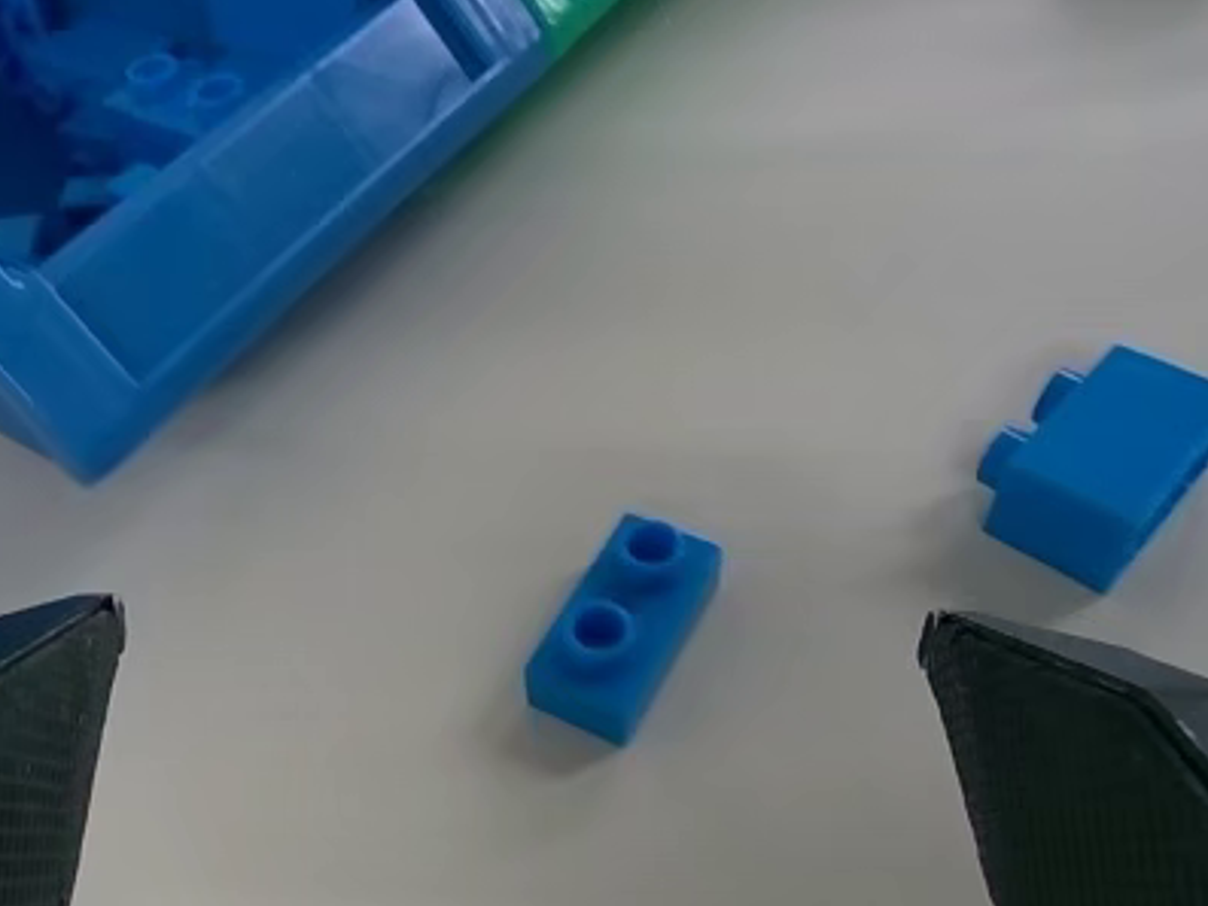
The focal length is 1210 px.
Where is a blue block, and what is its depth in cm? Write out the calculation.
Pixel: (634, 609)
Edges: (566, 723), (677, 531)
Size in pixels = √((677 - 566)² + (723 - 531)²) = 222 px
Physical size ≈ 3.2 cm
Distance from the camera = focal length × physical size / size in pixels = 1210 × 3.2 / 222 = 17.4 cm
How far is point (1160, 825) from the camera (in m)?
0.07
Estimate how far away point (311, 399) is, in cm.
21.6
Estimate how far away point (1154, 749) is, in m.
0.07
